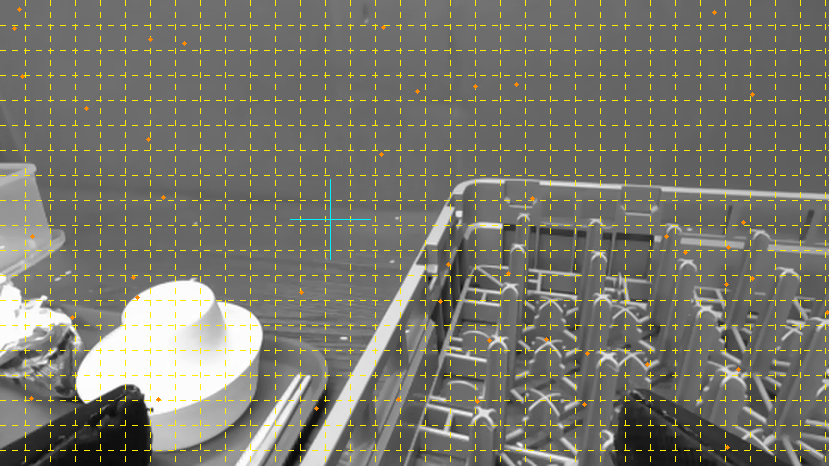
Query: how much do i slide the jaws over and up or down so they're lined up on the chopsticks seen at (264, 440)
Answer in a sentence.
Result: That's 7.5cm to the left and 17.9cm down.
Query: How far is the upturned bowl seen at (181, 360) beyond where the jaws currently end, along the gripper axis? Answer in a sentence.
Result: The upturned bowl seen at (181, 360) is 17.6cm ahead.
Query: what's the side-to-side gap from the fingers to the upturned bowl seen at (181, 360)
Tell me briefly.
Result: Just about 12.8cm to the left.
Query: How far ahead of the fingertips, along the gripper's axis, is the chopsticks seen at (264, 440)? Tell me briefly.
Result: 15.7cm in the pointing direction.
